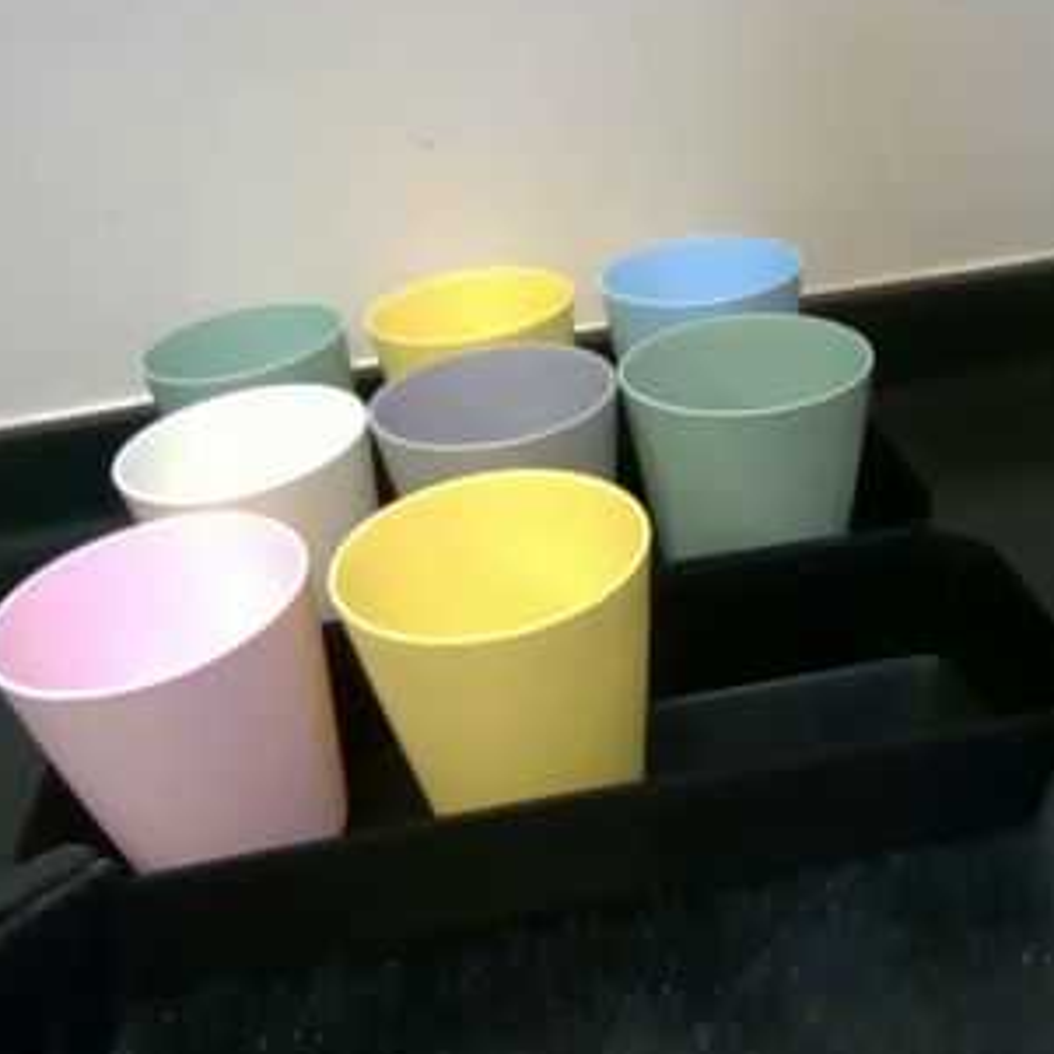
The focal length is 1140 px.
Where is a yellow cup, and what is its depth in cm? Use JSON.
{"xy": [484, 583], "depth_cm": 29.4}
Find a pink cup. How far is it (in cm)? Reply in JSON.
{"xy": [120, 709], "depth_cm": 23.3}
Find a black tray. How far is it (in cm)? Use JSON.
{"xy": [866, 663], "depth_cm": 35.0}
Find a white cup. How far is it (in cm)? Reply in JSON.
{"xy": [260, 449], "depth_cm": 34.6}
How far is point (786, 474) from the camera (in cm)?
32.7
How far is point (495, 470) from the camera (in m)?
0.31
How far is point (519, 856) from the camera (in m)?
0.27
